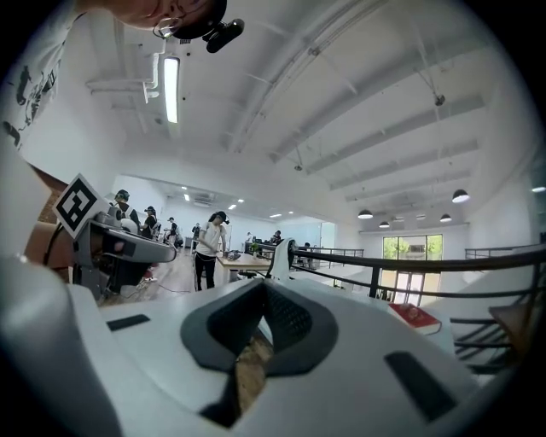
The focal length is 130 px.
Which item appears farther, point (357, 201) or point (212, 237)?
point (357, 201)

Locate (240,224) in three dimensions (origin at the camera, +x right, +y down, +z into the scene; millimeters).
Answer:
(-1242, 283, 5723)

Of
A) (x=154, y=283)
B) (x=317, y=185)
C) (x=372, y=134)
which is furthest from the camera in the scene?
(x=317, y=185)

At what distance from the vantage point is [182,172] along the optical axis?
2.855 m

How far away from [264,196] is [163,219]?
15.496 ft

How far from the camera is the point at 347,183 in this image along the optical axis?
451.0 cm

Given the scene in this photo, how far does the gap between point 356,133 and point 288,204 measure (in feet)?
9.346

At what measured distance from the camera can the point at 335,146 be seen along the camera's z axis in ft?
10.279

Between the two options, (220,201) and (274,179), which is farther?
(220,201)

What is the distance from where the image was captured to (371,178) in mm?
3741

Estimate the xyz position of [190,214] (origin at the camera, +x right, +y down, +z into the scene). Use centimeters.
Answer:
(-353.6, -14.4, 541.2)

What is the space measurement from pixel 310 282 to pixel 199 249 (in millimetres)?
1808

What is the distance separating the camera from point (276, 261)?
5.006 feet

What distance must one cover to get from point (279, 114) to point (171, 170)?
2.899 meters

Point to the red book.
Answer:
(415, 316)

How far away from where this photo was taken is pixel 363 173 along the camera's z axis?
13.025 feet

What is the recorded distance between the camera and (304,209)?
452.3 cm

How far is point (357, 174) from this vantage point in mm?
4123
